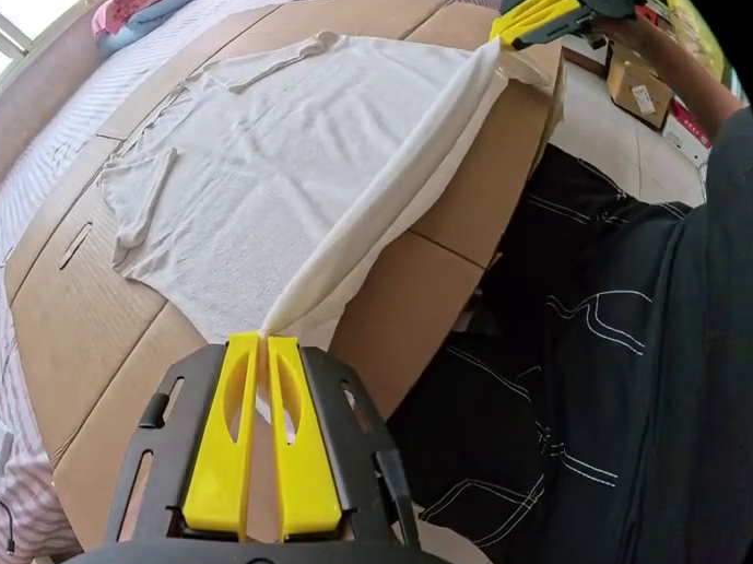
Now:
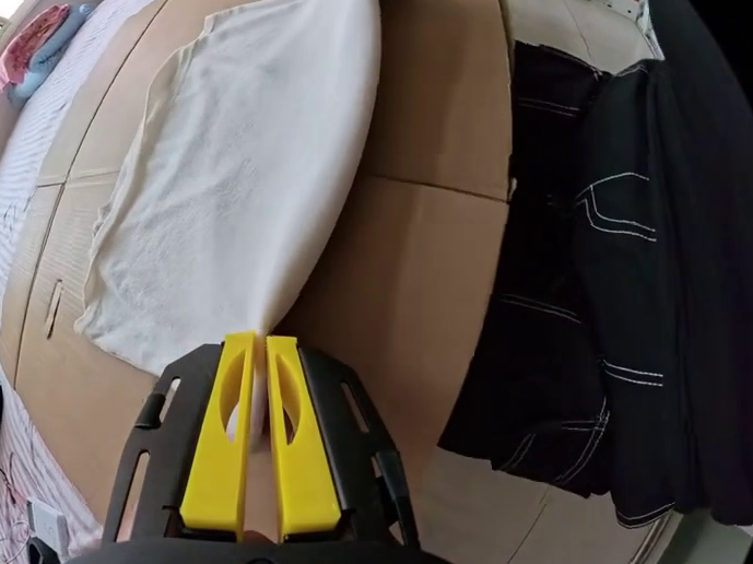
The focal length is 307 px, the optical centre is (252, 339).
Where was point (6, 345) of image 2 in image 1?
[16, 265]
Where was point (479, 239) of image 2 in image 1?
[450, 294]
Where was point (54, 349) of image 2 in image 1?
[62, 281]
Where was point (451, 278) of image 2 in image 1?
[417, 316]
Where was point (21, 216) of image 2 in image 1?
[71, 156]
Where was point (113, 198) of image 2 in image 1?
[166, 168]
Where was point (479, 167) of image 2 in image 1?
[471, 238]
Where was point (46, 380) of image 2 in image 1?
[44, 306]
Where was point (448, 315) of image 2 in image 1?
[405, 344]
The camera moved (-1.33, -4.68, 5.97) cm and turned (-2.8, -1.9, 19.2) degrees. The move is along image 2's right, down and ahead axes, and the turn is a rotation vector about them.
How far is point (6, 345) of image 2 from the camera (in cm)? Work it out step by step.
In image 1: (16, 265)
Lens distortion: too large to triangulate
Depth by eye ≈ 99.9 cm
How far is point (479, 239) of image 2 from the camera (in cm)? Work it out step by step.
In image 1: (450, 294)
Lens distortion: too large to triangulate
Depth by eye ≈ 25.2 cm
